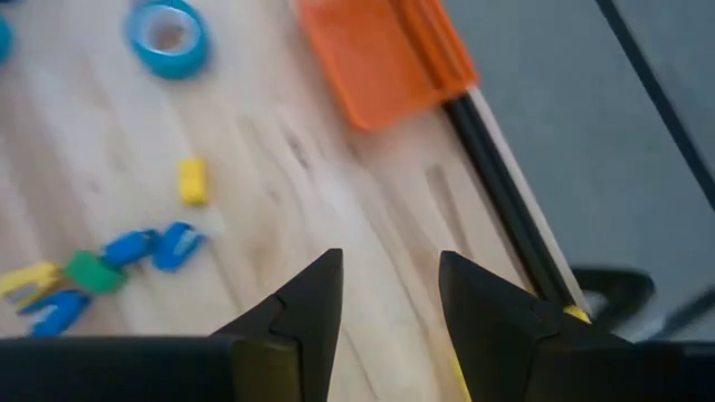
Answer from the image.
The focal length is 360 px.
(1) What would it take, sideways and vertically, for the arm to point at the blue tape roll at 168,32?
Solution: 17.7 centimetres to the left, then 8.4 centimetres up
(2) What would it take, sideways and vertically, for the arm to point at the orange bin at 396,61?
Solution: 2.5 centimetres to the right, then 6.0 centimetres up
(3) How far is it, along the gripper's heading, from the fingertips to the orange bin at 396,61?
Solution: 27.8 centimetres
(4) How far in the gripper's pointing direction does the blue tape roll at 168,32 lie beyond the fingertips?
Solution: 25.1 centimetres
